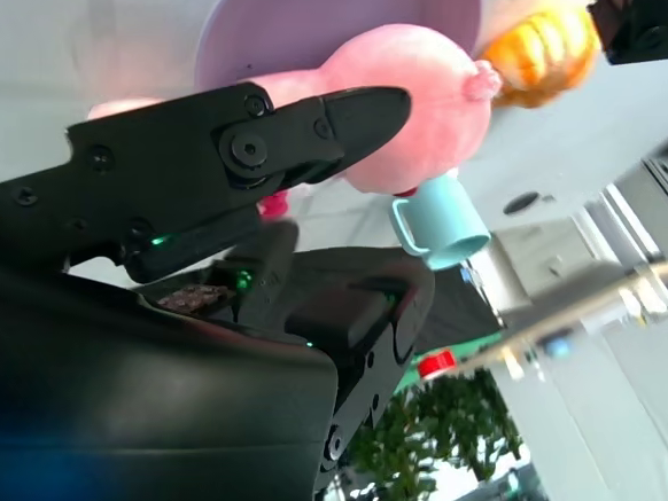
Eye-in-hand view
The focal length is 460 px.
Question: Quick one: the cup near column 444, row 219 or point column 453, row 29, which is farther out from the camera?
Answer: The cup near column 444, row 219.

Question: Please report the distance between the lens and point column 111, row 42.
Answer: 25.8 centimeters.

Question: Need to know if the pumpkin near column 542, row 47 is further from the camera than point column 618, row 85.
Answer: No.

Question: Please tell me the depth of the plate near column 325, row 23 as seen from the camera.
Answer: 29.5 centimeters.

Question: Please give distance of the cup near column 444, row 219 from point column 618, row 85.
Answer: 26.6 centimeters.

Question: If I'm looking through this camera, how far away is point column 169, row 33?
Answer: 26.5 centimeters.

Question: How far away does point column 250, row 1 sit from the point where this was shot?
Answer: 26.1 centimeters.

